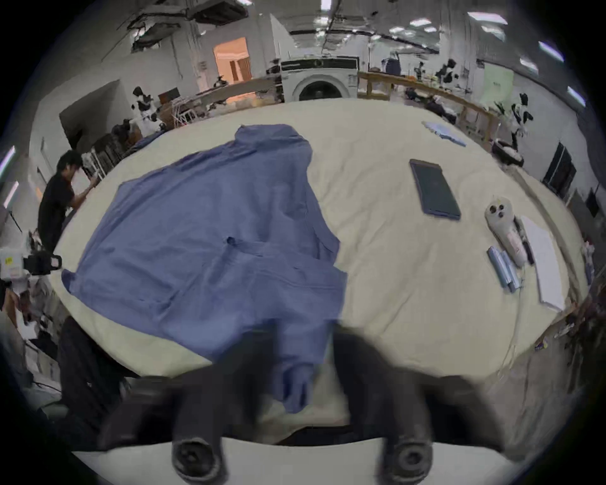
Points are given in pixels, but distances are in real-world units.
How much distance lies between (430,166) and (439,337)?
0.350 m

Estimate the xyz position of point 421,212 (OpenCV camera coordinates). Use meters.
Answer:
(0.182, -0.046, 0.235)

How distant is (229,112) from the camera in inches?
56.39

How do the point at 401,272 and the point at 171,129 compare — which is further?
the point at 171,129

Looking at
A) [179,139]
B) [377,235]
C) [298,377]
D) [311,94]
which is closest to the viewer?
[298,377]

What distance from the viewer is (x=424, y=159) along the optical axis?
33.0 centimetres

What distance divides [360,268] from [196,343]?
192 mm

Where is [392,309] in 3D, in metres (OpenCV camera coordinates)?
(0.092, 0.069, 0.163)

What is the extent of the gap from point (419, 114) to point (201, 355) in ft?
3.642

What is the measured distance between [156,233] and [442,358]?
466 millimetres

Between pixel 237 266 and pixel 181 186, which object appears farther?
pixel 181 186

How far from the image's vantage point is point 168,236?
0.259 metres

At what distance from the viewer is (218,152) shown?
399mm

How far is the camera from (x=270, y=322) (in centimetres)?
14.6

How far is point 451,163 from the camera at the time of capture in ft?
1.064

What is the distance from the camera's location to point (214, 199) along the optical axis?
0.988 ft

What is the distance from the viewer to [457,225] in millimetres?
215

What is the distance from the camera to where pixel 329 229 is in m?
0.233

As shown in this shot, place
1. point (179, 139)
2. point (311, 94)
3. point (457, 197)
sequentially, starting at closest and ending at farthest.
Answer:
point (457, 197) → point (179, 139) → point (311, 94)

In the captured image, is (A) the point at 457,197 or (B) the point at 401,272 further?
(A) the point at 457,197

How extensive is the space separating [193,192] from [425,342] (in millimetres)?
457

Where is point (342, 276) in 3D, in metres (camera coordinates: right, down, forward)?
(0.043, 0.037, 0.190)

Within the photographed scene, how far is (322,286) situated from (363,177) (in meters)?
0.222
